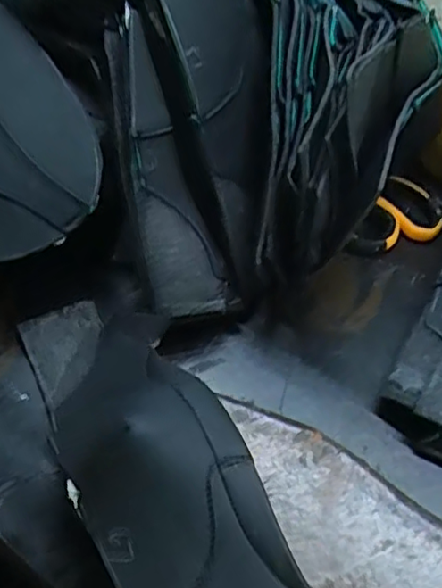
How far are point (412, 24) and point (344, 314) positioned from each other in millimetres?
188

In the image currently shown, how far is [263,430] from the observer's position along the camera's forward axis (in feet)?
1.24

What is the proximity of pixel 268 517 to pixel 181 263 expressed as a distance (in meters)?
0.19

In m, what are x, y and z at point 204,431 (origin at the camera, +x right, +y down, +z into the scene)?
(-0.008, 0.064, 0.289)

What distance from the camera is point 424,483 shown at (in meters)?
0.38

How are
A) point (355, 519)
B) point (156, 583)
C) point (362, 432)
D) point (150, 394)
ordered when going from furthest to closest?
point (362, 432), point (355, 519), point (150, 394), point (156, 583)

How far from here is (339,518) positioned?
0.34 meters

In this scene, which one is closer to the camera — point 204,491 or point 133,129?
point 204,491

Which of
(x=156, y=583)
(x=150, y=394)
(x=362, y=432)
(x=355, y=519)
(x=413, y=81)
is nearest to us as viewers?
(x=156, y=583)

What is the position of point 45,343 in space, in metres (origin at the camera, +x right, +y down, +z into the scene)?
(-0.121, 0.035, 0.437)

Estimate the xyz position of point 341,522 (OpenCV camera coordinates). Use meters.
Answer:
(0.067, 0.127, 0.342)

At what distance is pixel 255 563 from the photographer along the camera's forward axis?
0.26m

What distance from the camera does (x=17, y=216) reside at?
0.43m

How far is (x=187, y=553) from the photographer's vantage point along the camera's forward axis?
0.870ft

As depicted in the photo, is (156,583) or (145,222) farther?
(145,222)

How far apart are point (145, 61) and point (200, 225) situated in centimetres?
9.8

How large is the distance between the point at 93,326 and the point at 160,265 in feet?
0.23

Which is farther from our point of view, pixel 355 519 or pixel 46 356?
pixel 46 356

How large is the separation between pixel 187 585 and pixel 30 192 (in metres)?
0.28

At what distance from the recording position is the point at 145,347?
0.39m

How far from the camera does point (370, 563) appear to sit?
1.071 ft

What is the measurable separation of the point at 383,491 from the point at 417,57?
0.934 feet

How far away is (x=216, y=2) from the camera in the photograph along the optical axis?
41.0 cm
